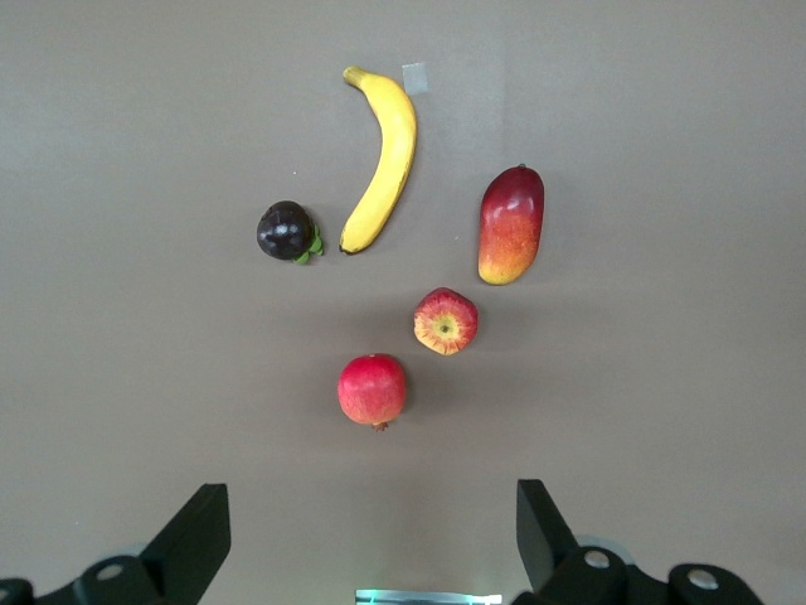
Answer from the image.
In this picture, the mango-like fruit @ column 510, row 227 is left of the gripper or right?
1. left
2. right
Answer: 2.
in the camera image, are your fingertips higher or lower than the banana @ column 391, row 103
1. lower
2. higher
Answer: 1.
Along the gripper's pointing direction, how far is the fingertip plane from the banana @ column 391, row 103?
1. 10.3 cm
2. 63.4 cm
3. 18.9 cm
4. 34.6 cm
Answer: 4.
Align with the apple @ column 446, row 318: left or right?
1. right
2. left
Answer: 1.
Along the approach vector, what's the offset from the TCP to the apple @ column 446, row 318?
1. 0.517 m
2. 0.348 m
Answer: 2.
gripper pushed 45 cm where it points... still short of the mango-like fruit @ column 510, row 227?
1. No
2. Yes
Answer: 1.
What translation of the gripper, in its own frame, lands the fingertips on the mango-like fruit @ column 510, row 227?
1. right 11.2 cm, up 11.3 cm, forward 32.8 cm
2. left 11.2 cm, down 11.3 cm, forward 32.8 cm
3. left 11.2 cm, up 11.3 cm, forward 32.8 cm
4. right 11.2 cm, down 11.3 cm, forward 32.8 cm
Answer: 1.
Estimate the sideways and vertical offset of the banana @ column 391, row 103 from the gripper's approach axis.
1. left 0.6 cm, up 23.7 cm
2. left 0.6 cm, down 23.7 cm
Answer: 1.
